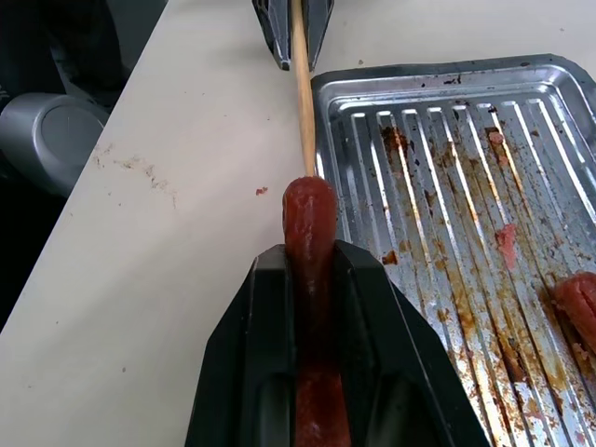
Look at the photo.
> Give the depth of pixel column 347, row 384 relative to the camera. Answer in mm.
Around 72 mm.
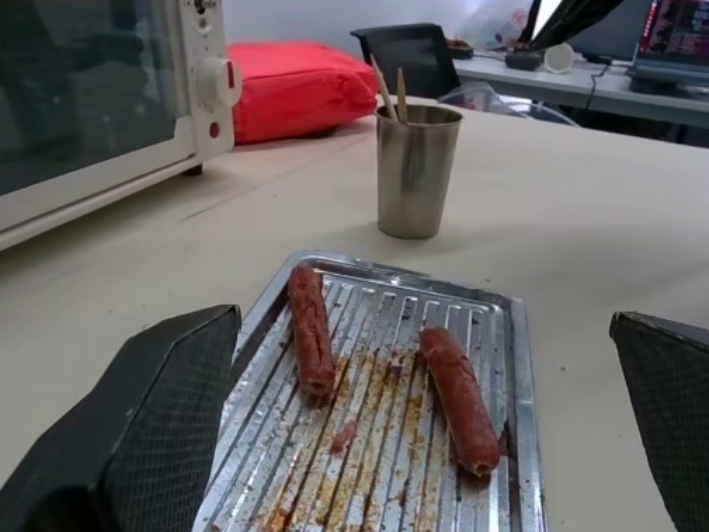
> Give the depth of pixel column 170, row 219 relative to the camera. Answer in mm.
Around 423 mm.
